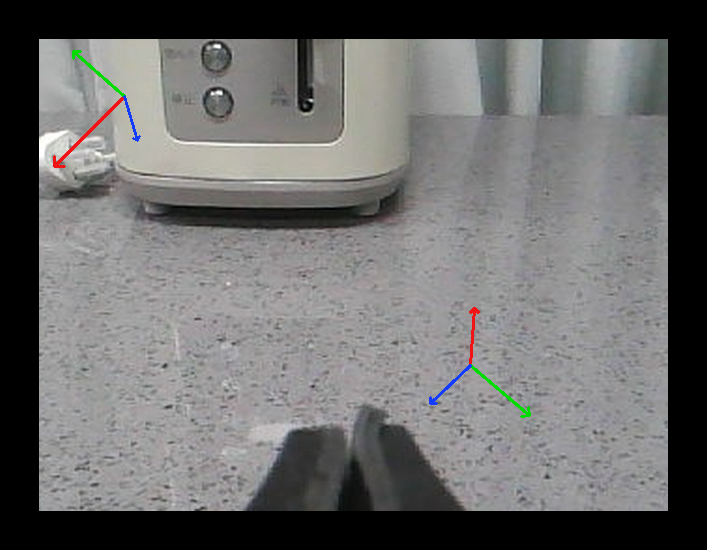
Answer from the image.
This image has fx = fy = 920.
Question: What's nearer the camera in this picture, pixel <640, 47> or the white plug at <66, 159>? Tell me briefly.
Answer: The white plug at <66, 159> is nearer.

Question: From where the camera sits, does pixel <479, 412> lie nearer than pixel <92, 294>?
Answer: yes

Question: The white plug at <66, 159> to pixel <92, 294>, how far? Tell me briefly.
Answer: The distance is about 13.1 cm.

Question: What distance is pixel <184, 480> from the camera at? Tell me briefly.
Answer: The depth is 26.2 cm.

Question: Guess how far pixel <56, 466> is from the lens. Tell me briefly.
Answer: Estimated at 26.7 cm.

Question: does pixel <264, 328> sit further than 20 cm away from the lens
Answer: yes

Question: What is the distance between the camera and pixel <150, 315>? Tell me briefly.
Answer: Looks like 36.1 cm.

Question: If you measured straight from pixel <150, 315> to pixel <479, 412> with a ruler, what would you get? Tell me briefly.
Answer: Around 14.0 cm.

